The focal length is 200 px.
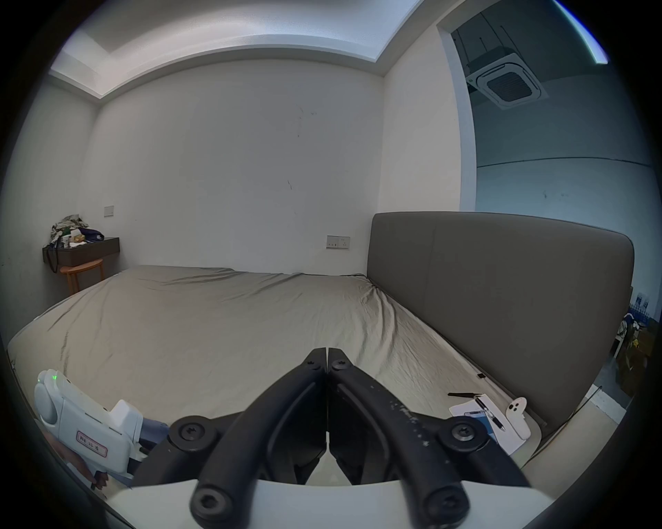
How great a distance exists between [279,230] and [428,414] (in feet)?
4.397

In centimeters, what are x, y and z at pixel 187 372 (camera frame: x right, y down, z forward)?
(-39.4, 29.3, 38.7)

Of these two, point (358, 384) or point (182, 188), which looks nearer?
point (358, 384)

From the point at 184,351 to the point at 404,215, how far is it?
113.6 cm

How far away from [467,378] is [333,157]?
59.28 inches

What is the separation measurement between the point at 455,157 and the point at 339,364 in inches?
37.67

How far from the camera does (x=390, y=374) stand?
1.624 ft

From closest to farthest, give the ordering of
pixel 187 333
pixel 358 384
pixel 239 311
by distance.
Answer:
pixel 358 384 < pixel 187 333 < pixel 239 311

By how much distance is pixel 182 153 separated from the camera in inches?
41.99

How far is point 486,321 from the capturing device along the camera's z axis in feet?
1.555

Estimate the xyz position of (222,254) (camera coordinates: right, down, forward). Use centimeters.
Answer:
(-81.0, -7.9, 131.9)

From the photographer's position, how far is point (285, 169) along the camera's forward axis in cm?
127.8

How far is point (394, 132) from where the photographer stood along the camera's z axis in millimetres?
1164

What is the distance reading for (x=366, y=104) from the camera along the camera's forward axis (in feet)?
4.094

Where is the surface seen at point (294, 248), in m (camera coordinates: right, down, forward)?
(-0.268, -0.121, 1.419)

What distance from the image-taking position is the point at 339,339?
67.3 cm

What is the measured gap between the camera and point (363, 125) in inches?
50.83

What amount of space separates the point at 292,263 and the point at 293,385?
1.398m

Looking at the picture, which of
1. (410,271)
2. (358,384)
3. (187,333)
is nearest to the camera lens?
(358,384)

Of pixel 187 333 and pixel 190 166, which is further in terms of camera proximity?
pixel 190 166

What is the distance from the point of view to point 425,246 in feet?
2.661

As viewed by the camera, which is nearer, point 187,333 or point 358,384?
point 358,384

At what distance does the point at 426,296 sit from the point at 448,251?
228 millimetres
